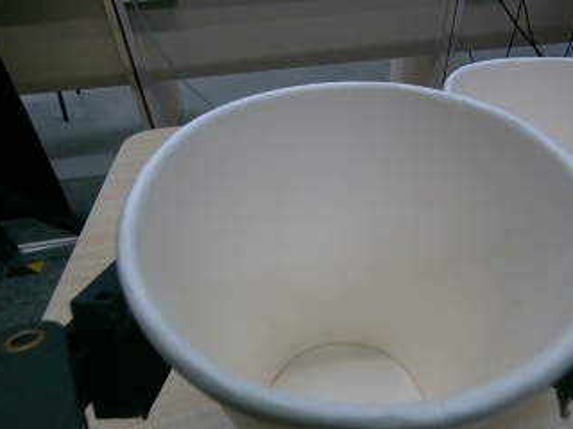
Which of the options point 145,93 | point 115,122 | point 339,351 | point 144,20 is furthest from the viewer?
point 115,122

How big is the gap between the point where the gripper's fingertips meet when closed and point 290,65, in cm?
153.2

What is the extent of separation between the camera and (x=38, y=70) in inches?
57.52

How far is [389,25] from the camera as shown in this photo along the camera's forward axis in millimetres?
1469

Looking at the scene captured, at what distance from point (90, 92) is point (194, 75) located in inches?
48.18

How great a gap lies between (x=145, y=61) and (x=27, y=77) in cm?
43.3

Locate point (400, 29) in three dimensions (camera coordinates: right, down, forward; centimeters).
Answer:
(44.2, -71.9, 147.7)

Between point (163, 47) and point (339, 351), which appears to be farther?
point (163, 47)

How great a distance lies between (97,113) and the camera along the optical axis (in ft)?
7.038

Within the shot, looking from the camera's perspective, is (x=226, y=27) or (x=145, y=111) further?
(x=145, y=111)

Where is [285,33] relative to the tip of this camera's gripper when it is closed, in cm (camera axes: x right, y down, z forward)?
(-1.8, -68.7, 133.9)

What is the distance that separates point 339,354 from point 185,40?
1.496 m

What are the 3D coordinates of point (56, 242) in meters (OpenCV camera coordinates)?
(-0.698, 0.085, 1.224)

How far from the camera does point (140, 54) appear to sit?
4.715 ft

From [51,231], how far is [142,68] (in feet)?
2.158

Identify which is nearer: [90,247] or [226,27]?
[90,247]

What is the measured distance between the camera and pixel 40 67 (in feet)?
4.776

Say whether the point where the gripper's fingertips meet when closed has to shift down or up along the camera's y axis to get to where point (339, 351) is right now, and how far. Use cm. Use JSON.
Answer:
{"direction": "down", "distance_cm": 5.3}

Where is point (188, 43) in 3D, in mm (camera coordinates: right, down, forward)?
(-354, -626, 1444)

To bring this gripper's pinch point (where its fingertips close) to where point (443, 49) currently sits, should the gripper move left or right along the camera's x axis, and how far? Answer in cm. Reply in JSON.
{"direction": "right", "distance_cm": 61.6}

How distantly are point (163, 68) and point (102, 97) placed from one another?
1.042m

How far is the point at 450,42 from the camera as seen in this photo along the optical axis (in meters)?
1.494

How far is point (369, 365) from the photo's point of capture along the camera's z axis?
16.4 centimetres

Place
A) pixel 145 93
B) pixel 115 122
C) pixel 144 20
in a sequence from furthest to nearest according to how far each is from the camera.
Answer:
pixel 115 122
pixel 145 93
pixel 144 20

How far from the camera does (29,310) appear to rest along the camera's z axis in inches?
42.16

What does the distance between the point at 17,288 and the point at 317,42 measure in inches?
50.60

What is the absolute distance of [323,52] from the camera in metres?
1.509
